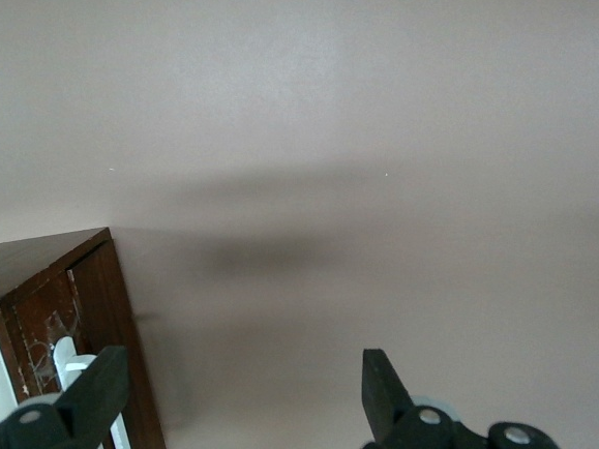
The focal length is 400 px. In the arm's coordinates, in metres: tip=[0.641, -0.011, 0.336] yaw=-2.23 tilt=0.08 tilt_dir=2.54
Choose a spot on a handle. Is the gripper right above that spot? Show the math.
Handle: pixel (69, 361)
Spot straight below the gripper: (258, 184)
Error right in the picture: about -0.170 m
Error up in the picture: about -0.130 m
Picture right, in the arm's axes = (cos(yaw), sin(yaw)) = (cos(-2.23), sin(-2.23)) = (-0.612, -0.790)
Picture up, in the arm's axes = (-sin(yaw), cos(yaw)) = (0.790, -0.612)
Move = error right * picture right + error up * picture up = -0.170 * (-0.612, -0.790) + (-0.130) * (0.790, -0.612) = (0.001, 0.214) m
Target = tip + move = (0.641, -0.011) + (0.001, 0.214) = (0.642, 0.203) m
Distance to move = sqrt(0.001^2 + 0.214^2) = 0.214 m
Lined up (within 0.02 m)? 0.214 >= 0.02, so no
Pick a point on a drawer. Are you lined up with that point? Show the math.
Drawer: pixel (93, 315)
Spot straight below the gripper: (258, 184)
Error right in the picture: about -0.177 m
Error up in the picture: about -0.123 m
Picture right, in the arm's axes = (cos(yaw), sin(yaw)) = (cos(-2.23), sin(-2.23)) = (-0.612, -0.790)
Picture up, in the arm's axes = (-sin(yaw), cos(yaw)) = (0.790, -0.612)
Move = error right * picture right + error up * picture up = -0.177 * (-0.612, -0.790) + (-0.123) * (0.790, -0.612) = (0.011, 0.215) m
Target = tip + move = (0.641, -0.011) + (0.011, 0.215) = (0.652, 0.204) m
Distance to move = sqrt(0.011^2 + 0.215^2) = 0.215 m
Lined up (within 0.02 m)? 0.215 >= 0.02, so no
